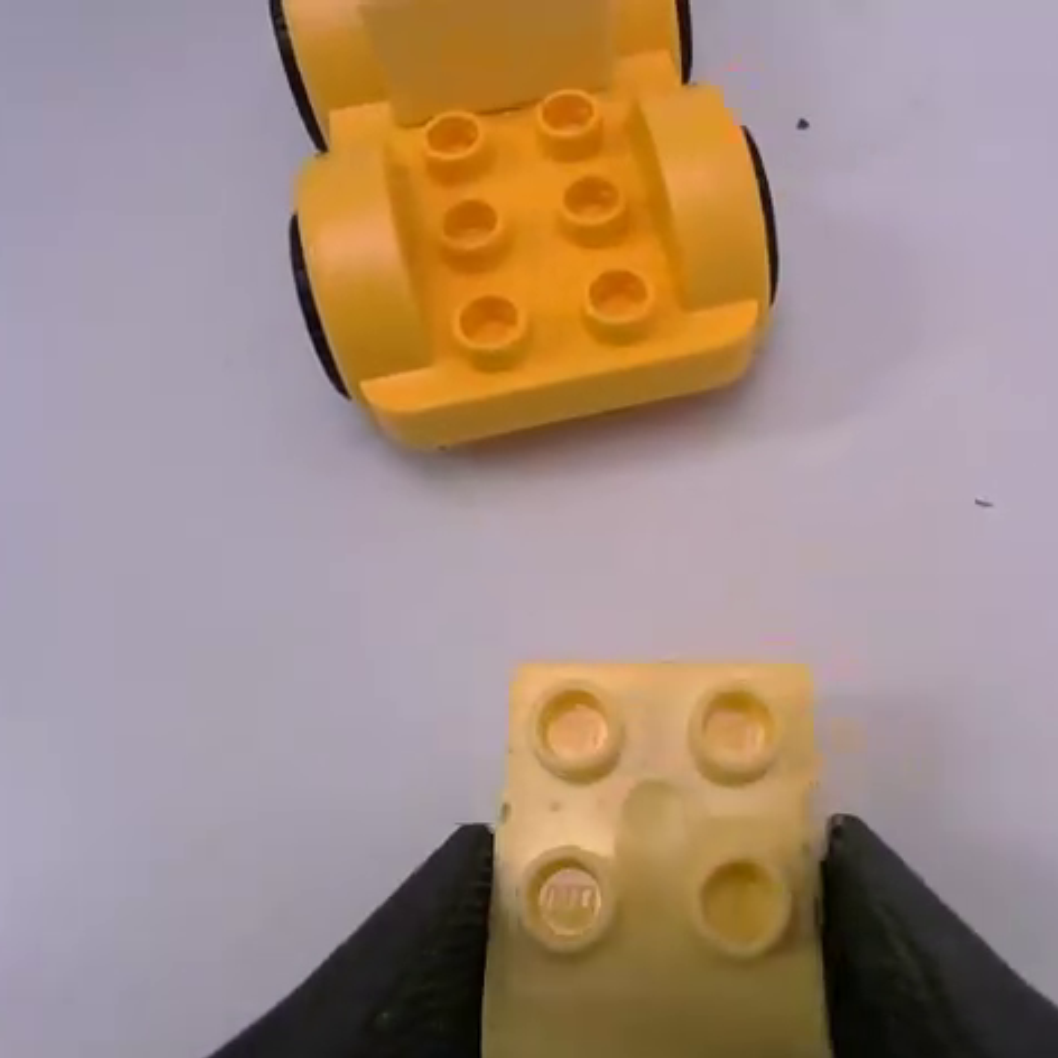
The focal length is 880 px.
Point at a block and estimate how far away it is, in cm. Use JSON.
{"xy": [655, 947], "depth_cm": 8.3}
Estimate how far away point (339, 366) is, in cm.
10.8
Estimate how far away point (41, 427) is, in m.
0.130
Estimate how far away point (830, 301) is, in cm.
13.6
